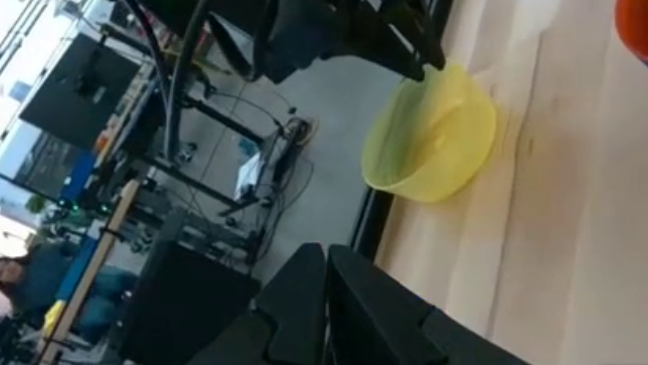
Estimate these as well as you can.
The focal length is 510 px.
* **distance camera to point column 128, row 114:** 3.149 metres
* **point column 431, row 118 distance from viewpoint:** 0.465 metres
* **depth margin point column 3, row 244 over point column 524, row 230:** 3.422 metres
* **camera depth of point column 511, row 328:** 0.310 metres
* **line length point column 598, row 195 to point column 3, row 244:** 4.385 metres
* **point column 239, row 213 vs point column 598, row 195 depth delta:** 3.523 metres
